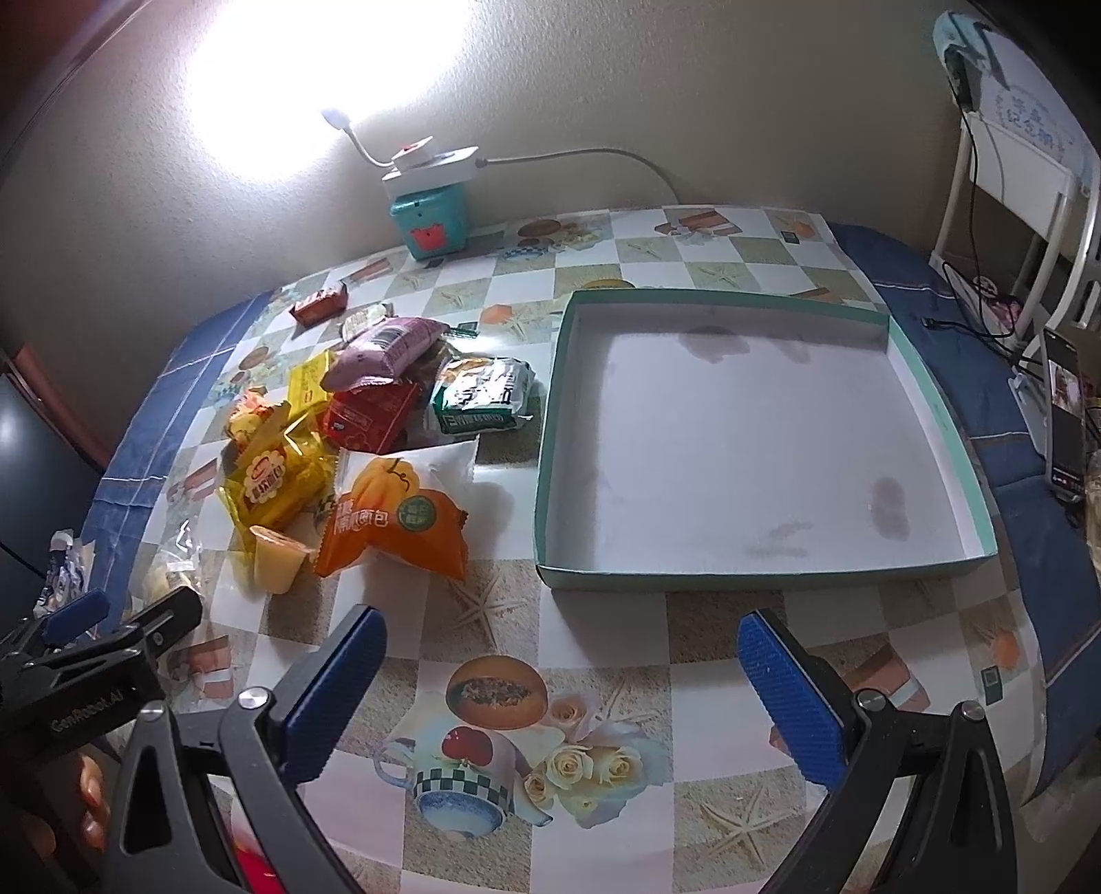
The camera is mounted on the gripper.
1. Tell me how far it is between the orange pumpkin-bread bag at column 391, row 526 and the empty shallow green-rimmed box at column 757, row 582.
(A) 0.18 m
(B) 0.09 m
A
2. which is deeper the orange pumpkin-bread bag at column 391, row 526 or the green-white packet
(A) the green-white packet
(B) the orange pumpkin-bread bag
A
3. Determine whether the green-white packet is wider than 0.12 m.
(A) No
(B) Yes
A
4. Distance of the yellow bread bag at column 272, row 477 from the lens?
(A) 0.15 m
(B) 0.24 m
(C) 0.10 m
(D) 0.39 m
B
5. For this image, determine the depth of the empty shallow green-rimmed box.
(A) 0.12 m
(B) 0.18 m
B
